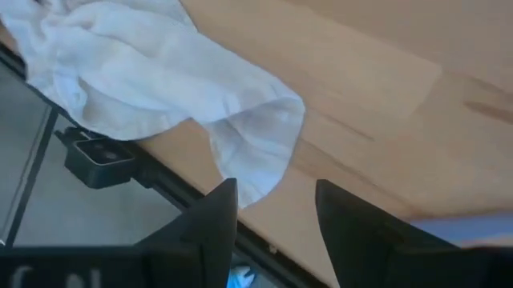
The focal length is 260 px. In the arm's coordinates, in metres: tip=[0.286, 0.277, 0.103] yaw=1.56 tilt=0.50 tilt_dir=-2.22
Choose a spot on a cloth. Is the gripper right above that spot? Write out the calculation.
Cloth: pixel (161, 89)
Spot straight below the gripper: (325, 157)
Gap right in the image ≈ -0.121 m
Gap up in the image ≈ 0.055 m
Image right, in the arm's axes = (cos(yaw), sin(yaw)) = (cos(1.56), sin(1.56)) = (0.011, 1.000)
Image up, in the arm's axes = (-sin(yaw), cos(yaw)) = (-1.000, 0.011)
Move = gap right · image right + gap up · image up = -0.121 · (0.011, 1.000) + 0.055 · (-1.000, 0.011) = (-0.056, -0.120) m
New position = tip + move = (0.286, 0.277) + (-0.056, -0.120) = (0.230, 0.157) m
Distance to move = √((-0.056)² + (-0.120)²) = 0.132 m
Lined up (within 0.02 m)? 0.132 ≥ 0.02, so no
